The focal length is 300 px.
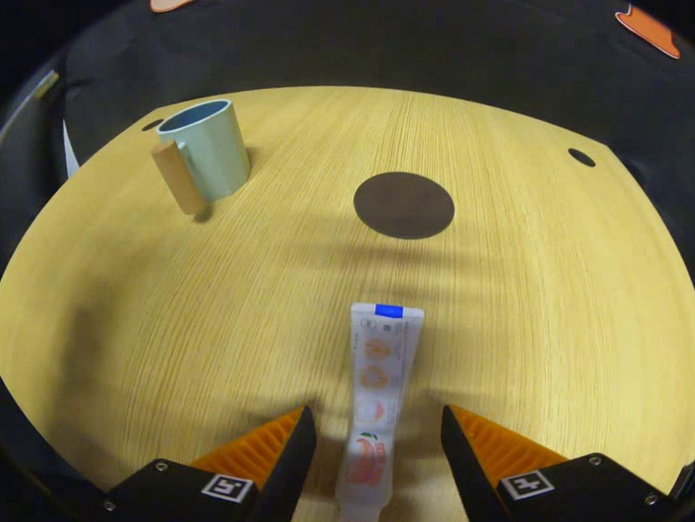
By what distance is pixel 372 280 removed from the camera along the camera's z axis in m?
0.200

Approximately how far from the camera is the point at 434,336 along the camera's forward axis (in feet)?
0.566

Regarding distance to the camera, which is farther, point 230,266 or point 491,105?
point 491,105

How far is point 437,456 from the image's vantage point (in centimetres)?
12.2

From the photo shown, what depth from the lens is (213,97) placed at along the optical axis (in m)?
0.514

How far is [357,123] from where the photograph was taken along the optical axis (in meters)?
0.368

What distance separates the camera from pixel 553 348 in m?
0.161

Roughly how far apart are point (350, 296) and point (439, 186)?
160 mm

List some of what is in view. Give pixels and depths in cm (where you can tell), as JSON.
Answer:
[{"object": "dark round coaster", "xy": [404, 205], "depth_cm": 24.7}, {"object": "wooden table", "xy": [153, 332], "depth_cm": 17.5}, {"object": "toothpaste tube", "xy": [375, 408]}, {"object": "cup", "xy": [203, 152], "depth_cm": 20.8}]

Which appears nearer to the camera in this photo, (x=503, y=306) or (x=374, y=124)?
(x=503, y=306)

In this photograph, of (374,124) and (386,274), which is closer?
(386,274)

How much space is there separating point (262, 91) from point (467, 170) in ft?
1.580

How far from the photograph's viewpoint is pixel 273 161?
0.303m

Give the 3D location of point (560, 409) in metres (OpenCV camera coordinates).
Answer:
(0.141, 0.110, 0.131)

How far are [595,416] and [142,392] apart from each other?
1.066 ft

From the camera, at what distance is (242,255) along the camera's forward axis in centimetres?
21.7

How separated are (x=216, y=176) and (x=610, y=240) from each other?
0.414 metres

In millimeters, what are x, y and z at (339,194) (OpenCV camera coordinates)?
(-8, -69, 261)
